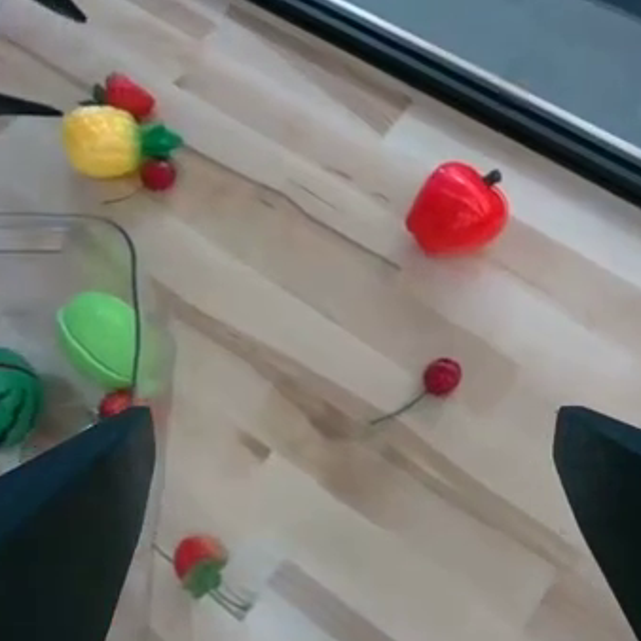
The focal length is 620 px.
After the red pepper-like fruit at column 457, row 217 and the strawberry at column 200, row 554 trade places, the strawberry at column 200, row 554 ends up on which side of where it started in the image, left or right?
right
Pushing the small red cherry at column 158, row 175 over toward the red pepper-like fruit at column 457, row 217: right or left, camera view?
right
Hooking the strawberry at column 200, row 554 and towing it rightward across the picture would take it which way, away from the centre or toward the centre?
toward the centre
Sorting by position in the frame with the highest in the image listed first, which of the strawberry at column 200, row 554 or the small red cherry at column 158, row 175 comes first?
the small red cherry
